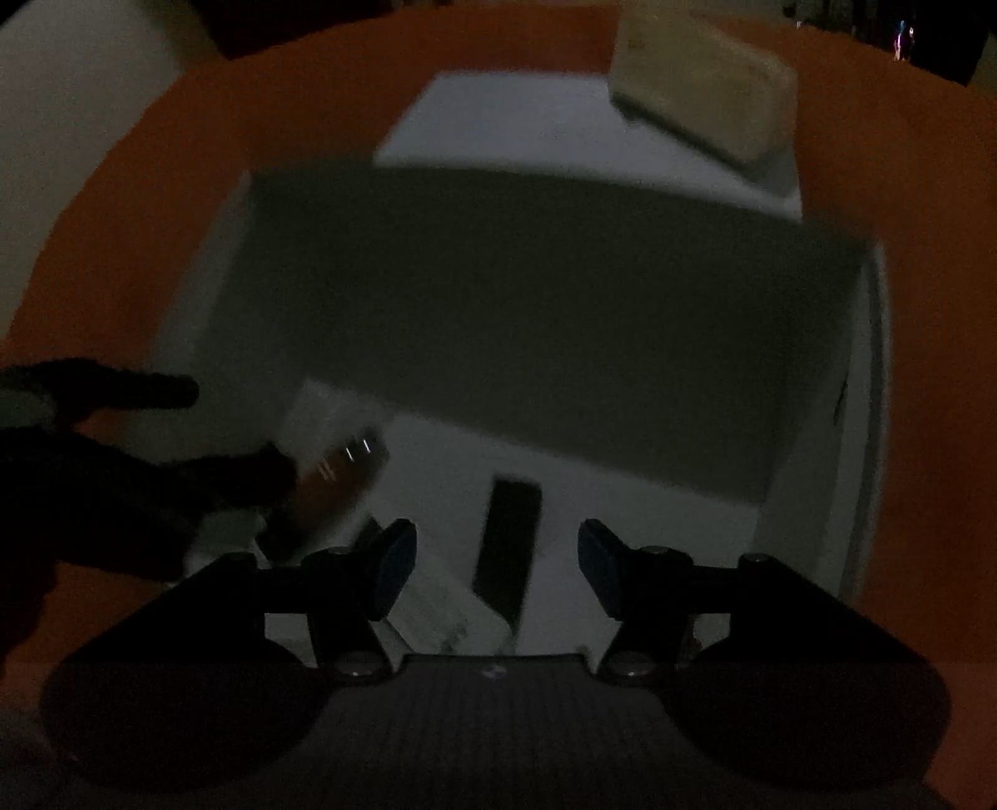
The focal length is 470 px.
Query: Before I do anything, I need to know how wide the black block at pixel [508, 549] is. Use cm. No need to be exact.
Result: 3 cm
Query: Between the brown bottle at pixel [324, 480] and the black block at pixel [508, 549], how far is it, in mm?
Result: 132 mm
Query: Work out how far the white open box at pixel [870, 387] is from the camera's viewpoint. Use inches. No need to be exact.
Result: 5 in
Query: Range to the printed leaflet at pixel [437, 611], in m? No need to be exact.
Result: 0.26 m
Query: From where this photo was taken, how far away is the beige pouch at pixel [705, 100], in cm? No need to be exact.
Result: 24 cm
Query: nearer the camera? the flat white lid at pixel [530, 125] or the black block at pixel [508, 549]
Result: the black block
